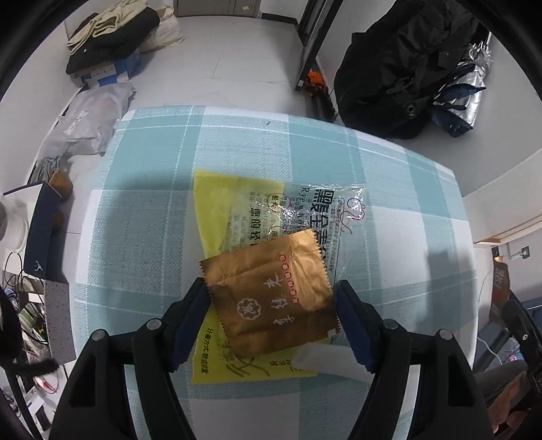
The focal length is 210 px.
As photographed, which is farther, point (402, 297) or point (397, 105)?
point (397, 105)

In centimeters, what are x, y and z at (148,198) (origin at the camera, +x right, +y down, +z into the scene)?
(-8.2, -2.2, 12.3)

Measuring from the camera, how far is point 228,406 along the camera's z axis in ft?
0.32

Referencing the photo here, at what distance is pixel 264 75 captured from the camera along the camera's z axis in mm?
817

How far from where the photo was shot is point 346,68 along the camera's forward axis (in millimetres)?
368

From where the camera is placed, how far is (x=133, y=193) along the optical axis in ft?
0.40

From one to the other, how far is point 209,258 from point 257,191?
0.150 ft

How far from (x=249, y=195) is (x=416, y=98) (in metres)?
0.36

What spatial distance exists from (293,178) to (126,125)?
0.509ft

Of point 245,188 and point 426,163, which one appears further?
point 426,163

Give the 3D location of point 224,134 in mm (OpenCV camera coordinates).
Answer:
(-36, -76, 150)

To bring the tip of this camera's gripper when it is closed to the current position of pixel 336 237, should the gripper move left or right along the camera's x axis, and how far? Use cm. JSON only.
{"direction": "right", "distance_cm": 4.0}

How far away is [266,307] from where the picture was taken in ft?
0.34

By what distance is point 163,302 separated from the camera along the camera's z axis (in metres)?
0.11

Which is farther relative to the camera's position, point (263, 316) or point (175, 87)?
point (175, 87)

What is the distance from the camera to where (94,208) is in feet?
0.36

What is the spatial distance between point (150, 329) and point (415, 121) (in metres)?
0.46

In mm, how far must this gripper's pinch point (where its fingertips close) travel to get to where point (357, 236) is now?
76

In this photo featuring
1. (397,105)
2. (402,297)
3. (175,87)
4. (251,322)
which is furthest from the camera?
(175,87)

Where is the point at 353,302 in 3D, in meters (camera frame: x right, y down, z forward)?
(0.039, 0.034, 0.088)

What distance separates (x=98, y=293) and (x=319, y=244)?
0.479 ft

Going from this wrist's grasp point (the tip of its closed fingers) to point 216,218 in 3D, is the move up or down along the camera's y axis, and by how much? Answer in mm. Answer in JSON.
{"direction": "up", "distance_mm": 41}

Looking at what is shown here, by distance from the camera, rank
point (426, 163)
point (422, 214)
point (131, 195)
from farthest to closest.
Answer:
point (426, 163) > point (422, 214) > point (131, 195)

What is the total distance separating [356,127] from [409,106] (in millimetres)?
151

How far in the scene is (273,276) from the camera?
0.342 feet

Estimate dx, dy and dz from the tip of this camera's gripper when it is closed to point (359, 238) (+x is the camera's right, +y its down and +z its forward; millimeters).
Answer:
(69, -29, 20)

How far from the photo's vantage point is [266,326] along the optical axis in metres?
0.10
